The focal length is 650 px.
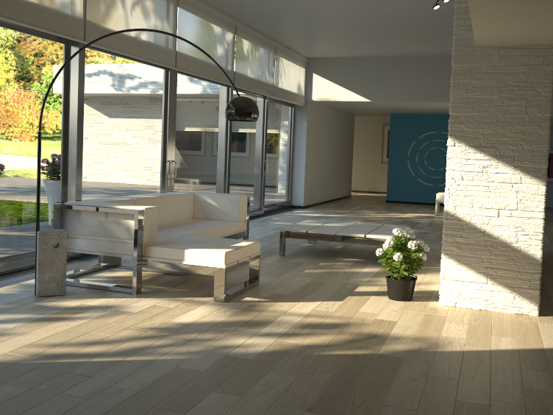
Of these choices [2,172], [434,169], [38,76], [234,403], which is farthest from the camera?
[434,169]

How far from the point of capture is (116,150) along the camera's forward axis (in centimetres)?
679

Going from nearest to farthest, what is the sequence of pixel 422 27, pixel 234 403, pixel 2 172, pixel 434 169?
pixel 234 403, pixel 2 172, pixel 422 27, pixel 434 169

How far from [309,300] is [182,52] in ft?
13.7

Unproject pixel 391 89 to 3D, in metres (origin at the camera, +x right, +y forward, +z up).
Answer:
(2.22, 12.68, 2.29)

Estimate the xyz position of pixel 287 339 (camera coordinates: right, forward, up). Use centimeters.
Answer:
(7, 394, -79)

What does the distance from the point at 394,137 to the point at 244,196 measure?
9.84m

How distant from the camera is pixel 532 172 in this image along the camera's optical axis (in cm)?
480

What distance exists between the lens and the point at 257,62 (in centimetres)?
1044

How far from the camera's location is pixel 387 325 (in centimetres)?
439

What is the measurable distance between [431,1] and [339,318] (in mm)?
5085

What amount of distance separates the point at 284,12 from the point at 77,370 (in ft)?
22.3

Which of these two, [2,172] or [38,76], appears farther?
[38,76]

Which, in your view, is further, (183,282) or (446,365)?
(183,282)

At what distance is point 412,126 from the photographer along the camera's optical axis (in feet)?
52.4

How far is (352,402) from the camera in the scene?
299cm

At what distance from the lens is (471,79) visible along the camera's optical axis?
4.89 m

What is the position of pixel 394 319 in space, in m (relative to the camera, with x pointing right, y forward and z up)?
(0.81, 4.55, -0.77)

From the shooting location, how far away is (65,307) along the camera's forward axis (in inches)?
175

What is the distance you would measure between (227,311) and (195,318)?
0.29 meters

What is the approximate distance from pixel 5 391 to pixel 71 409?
0.39 meters

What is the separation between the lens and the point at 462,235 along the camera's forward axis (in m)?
4.99
